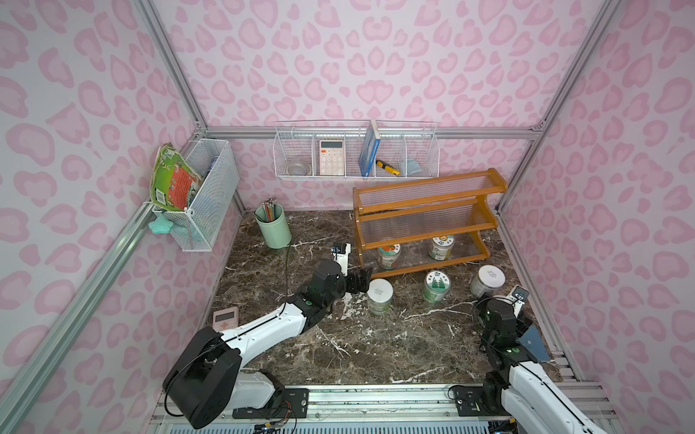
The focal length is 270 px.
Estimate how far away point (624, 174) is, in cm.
70.7
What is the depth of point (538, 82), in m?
0.865
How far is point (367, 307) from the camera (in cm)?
93.5
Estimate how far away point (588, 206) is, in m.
0.822
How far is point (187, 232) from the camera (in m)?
0.752
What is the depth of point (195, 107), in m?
0.883
